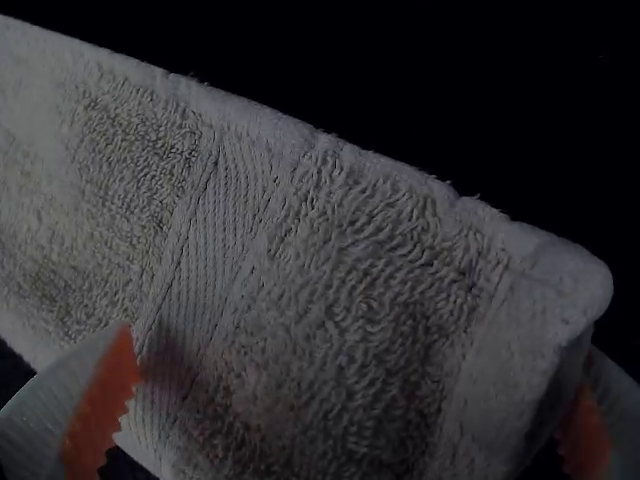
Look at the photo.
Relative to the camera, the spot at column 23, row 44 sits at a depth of 14.8 cm.
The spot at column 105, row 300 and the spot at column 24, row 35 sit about 10.1 cm from each other.
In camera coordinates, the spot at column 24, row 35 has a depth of 14.8 cm.
